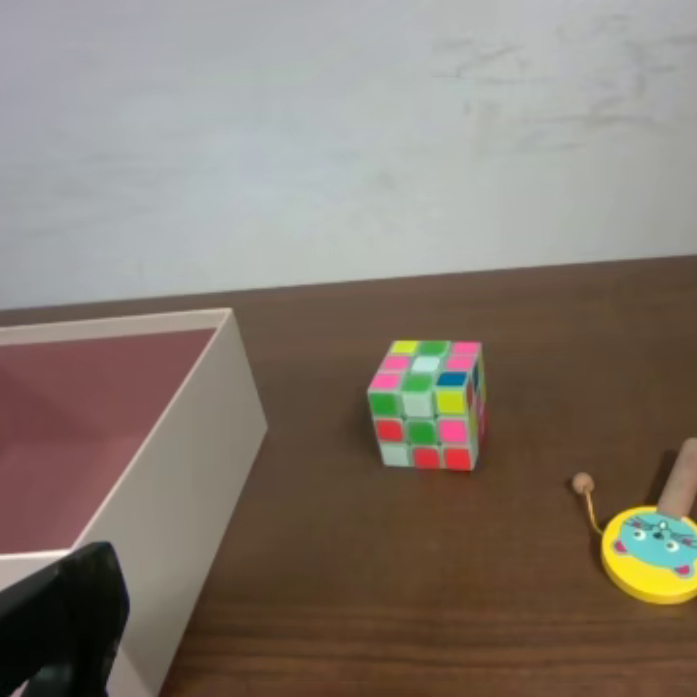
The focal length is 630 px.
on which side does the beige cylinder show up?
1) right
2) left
1) right
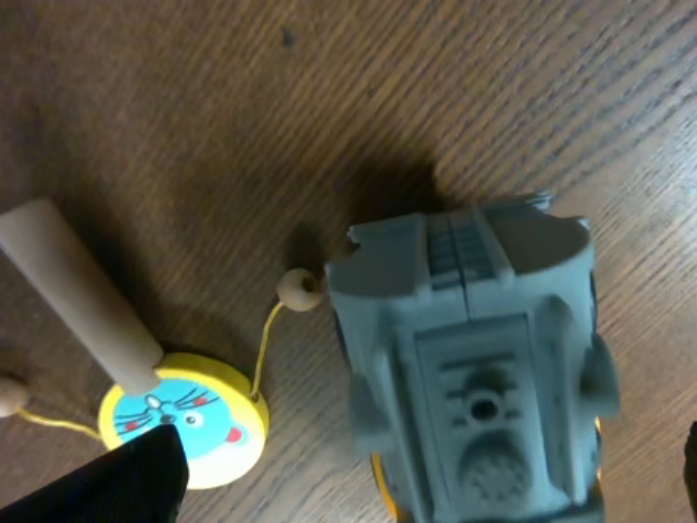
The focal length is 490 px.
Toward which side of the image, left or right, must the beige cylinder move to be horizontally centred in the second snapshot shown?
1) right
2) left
1) right
